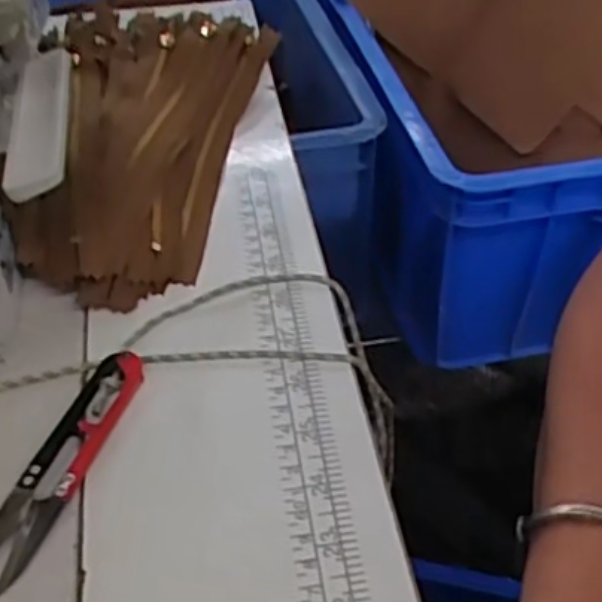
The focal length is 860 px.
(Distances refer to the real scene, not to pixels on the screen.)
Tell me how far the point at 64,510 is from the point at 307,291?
0.147 metres

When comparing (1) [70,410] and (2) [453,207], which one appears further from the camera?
(2) [453,207]

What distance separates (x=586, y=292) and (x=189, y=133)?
0.218m

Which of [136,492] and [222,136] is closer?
[136,492]

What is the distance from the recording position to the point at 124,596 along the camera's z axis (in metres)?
0.290

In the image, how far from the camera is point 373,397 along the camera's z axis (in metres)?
0.377

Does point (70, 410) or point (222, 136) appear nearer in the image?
point (70, 410)

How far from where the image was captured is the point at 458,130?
0.726m

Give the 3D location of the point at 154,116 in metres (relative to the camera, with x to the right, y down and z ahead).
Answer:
(-0.076, -0.095, 0.446)

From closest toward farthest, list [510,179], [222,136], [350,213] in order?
[222,136] → [510,179] → [350,213]

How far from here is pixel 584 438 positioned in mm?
334

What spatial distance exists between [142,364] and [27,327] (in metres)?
0.064

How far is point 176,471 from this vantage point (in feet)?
1.070

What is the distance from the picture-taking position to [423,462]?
3.034ft

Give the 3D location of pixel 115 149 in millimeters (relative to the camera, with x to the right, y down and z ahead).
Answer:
(-91, -74, 423)

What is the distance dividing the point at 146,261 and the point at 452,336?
1.131ft

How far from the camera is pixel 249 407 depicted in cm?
34.8

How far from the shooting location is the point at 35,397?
351 millimetres

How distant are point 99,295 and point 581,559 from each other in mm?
228

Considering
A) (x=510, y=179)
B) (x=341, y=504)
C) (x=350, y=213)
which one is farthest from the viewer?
(x=350, y=213)

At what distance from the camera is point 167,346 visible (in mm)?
366

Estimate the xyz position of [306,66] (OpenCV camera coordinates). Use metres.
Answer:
(0.005, -0.211, 0.774)

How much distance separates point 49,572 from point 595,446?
207 millimetres
